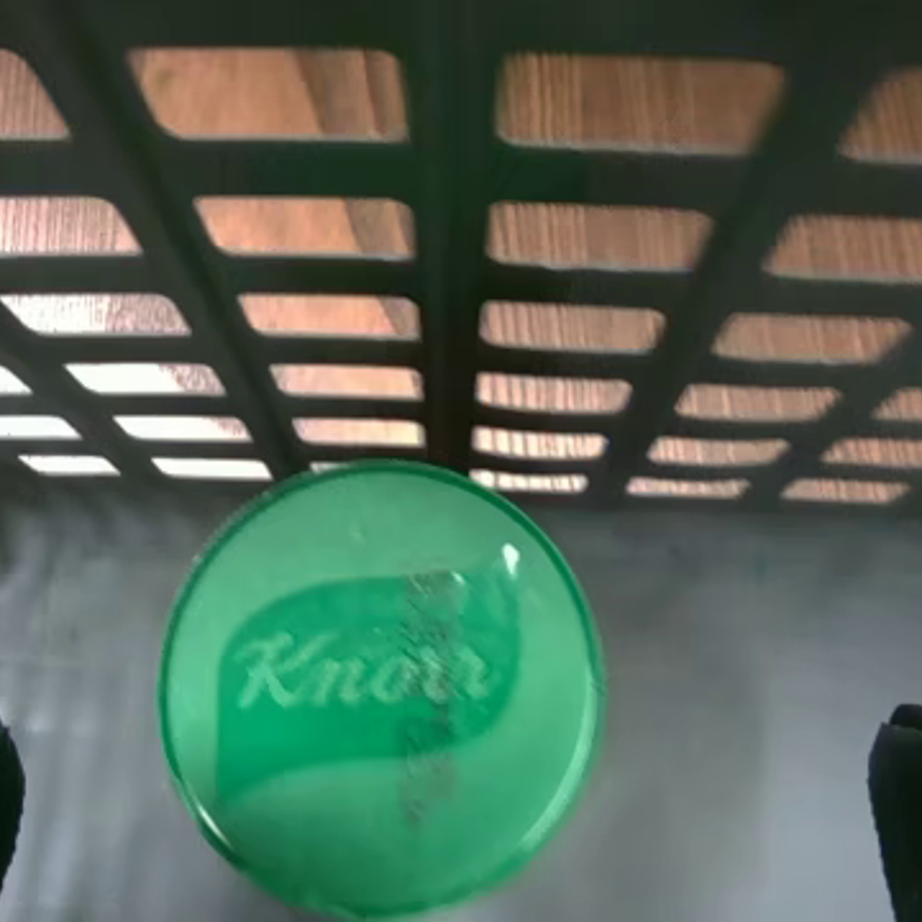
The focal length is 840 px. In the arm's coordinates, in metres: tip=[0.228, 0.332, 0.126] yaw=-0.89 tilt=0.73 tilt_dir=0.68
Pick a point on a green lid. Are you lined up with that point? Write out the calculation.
Green lid: at (382, 677)
Spot straight below the gripper: (443, 747)
Error right in the picture ≈ -0.009 m
Error up in the picture ≈ 0.010 m
Picture right, in the arm's axes = (cos(yaw), sin(yaw)) = (cos(-0.89), sin(-0.89)) = (0.629, -0.777)
Picture up, in the arm's axes = (-sin(yaw), cos(yaw)) = (0.777, 0.629)
Move = error right × picture right + error up × picture up = -0.009 × (0.629, -0.777) + 0.010 × (0.777, 0.629) = (0.002, 0.013) m
Goal = tip + move = (0.228, 0.332) + (0.002, 0.013) = (0.230, 0.345) m
Distance to move = √(0.002² + 0.013²) = 0.013 m
Lined up (within 0.02 m)? 0.013 < 0.02, so yes
